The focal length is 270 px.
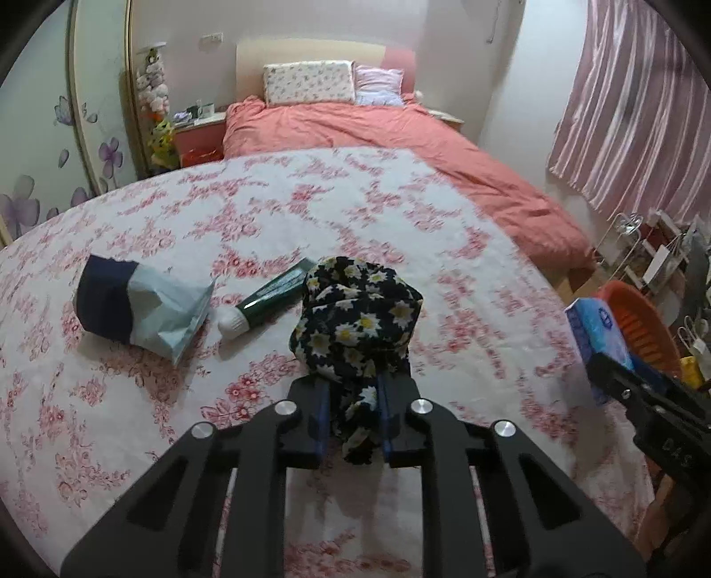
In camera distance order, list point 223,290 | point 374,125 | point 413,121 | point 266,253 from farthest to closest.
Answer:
point 413,121, point 374,125, point 266,253, point 223,290

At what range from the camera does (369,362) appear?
0.099 metres

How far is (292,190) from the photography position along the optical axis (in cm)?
25.4

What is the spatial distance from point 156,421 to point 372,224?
0.211m

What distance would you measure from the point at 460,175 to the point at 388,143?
0.375m

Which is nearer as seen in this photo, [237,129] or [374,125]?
[237,129]

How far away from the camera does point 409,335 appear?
0.105 m

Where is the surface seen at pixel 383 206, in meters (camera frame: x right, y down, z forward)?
(0.027, -0.080, 0.250)

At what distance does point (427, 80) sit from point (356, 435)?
2.747 metres

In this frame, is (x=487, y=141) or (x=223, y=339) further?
(x=487, y=141)

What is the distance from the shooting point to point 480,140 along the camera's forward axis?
255.4 centimetres

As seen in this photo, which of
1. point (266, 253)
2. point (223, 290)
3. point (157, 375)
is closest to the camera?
point (157, 375)

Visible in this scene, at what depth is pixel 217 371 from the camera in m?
0.128

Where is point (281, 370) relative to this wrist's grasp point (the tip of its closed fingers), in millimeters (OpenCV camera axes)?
(-38, 6, 4)

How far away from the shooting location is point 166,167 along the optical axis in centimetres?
154.3

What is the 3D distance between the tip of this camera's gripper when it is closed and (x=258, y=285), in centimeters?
8.2

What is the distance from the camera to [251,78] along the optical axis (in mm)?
1417

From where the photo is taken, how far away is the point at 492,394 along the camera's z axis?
136 mm

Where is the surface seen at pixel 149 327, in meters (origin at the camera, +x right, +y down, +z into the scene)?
(-0.105, 0.019, 0.110)

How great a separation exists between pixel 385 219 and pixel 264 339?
0.148 metres

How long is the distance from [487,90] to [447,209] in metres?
3.020

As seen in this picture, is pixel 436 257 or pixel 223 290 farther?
pixel 436 257

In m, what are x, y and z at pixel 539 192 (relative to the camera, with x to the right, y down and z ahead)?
(0.877, -0.464, 1.025)

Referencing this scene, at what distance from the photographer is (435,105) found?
2.114m

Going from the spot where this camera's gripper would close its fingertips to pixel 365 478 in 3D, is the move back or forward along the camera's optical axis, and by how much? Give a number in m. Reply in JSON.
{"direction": "back", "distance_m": 0.027}

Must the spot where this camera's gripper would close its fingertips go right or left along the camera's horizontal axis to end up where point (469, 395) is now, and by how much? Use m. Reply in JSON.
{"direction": "right", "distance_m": 0.065}

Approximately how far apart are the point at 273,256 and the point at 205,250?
57 mm
